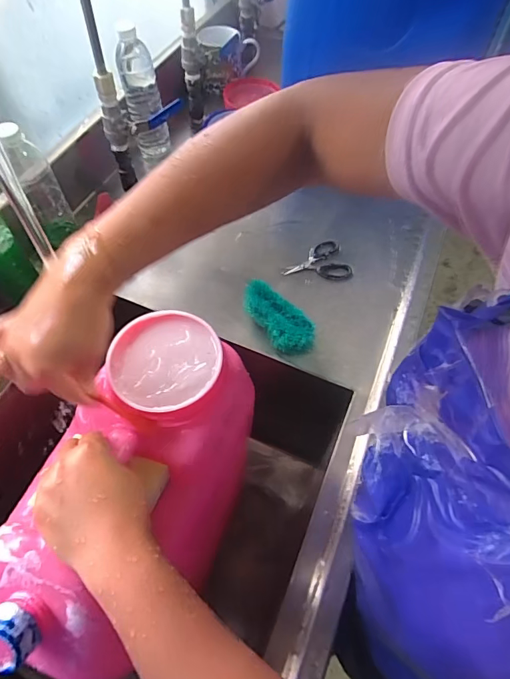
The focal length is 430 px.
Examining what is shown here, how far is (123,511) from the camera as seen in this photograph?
0.316m

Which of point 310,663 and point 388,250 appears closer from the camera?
point 310,663

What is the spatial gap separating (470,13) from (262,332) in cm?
57.4

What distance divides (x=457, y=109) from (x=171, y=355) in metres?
0.309

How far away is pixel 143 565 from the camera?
29.2 centimetres

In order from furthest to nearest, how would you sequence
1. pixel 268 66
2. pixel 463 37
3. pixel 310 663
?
pixel 268 66 → pixel 463 37 → pixel 310 663

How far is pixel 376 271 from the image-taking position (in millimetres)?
681

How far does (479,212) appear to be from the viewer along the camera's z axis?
0.868 ft

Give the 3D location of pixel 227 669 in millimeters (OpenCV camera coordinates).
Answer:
(-17, 202, 262)

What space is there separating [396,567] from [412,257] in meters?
0.512

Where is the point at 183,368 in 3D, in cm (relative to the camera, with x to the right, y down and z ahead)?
(-7.0, 2.9, 42.1)

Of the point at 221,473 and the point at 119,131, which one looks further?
the point at 119,131

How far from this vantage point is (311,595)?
0.453 m

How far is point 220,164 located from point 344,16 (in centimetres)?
50.6

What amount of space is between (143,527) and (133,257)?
205 millimetres

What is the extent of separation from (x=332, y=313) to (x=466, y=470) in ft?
1.347

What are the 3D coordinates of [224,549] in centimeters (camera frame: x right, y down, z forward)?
(-5.4, 37.7, 76.6)

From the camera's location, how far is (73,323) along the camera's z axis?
0.343 m

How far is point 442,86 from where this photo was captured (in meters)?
0.258

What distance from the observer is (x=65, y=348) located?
0.348 metres

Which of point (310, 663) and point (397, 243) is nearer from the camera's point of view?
point (310, 663)

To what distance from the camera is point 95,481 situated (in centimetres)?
32.3

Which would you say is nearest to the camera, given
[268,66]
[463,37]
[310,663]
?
[310,663]
